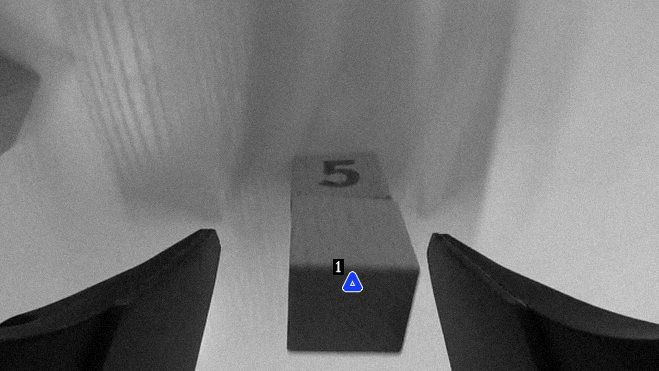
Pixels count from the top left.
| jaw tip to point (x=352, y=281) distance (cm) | 5 |
